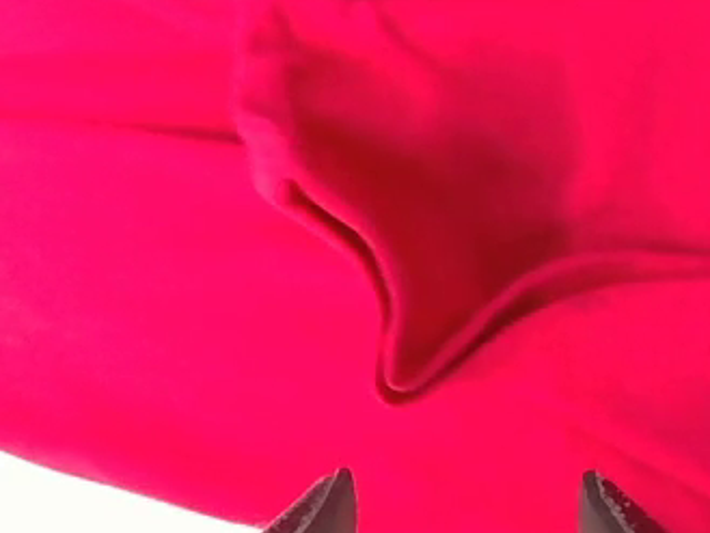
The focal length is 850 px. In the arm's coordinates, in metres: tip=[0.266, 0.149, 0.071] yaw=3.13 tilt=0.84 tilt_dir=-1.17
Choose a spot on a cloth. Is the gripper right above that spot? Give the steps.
Cloth: at (652, 184)
Where the gripper would land: (557, 445)
Error right in the picture: about 0.022 m
Error up in the picture: about 0.058 m
Picture right, in the arm's axes = (cos(yaw), sin(yaw)) = (cos(3.13), sin(3.13)) = (-1.000, 0.012)
Picture up, in the arm's axes = (-sin(yaw), cos(yaw)) = (-0.012, -1.000)
Move = error right * picture right + error up * picture up = 0.022 * (-1.000, 0.012) + 0.058 * (-0.012, -1.000) = (-0.023, -0.058) m
Target = tip + move = (0.266, 0.149) + (-0.023, -0.058) = (0.243, 0.091) m
Length of the move = sqrt((-0.023)^2 + (-0.058)^2) = 0.062 m
Lined up (within 0.02 m)? 0.062 >= 0.02, so no
